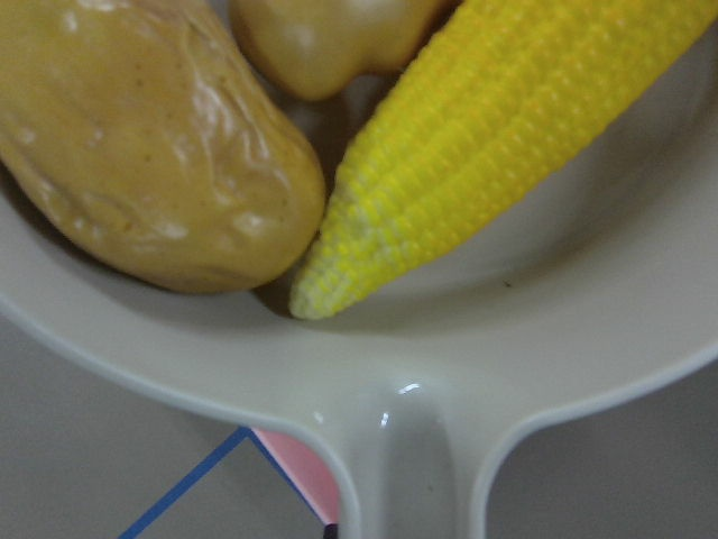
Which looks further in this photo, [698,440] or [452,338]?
[698,440]

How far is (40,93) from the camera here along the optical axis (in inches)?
4.45

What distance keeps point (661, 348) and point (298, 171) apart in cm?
9.2

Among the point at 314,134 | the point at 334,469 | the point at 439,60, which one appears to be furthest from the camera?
the point at 314,134

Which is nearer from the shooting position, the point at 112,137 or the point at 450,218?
the point at 112,137

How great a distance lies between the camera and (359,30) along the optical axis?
5.20 inches

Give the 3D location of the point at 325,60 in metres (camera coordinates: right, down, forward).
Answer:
(-0.009, -0.054, 0.134)

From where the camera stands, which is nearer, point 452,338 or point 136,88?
point 136,88

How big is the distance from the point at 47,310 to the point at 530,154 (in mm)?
117

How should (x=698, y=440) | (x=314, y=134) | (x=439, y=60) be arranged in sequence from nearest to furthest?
(x=439, y=60)
(x=314, y=134)
(x=698, y=440)

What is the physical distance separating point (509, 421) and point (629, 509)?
0.396 m

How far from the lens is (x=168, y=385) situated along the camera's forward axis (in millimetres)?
105

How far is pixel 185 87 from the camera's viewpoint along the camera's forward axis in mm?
116

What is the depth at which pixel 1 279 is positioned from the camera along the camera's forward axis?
0.349 feet

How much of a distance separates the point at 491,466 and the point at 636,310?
0.053m

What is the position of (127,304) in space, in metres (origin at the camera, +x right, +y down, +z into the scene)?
(-0.055, 0.008, 0.123)

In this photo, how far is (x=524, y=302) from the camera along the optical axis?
14.6cm

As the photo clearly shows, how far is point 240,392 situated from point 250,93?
0.070m

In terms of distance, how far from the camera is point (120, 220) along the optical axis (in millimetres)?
121

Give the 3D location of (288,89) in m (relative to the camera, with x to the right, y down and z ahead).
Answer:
(-0.019, -0.049, 0.140)

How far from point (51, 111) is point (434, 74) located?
8.8 centimetres

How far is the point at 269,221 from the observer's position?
13.0 centimetres

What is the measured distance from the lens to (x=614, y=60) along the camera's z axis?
126 mm
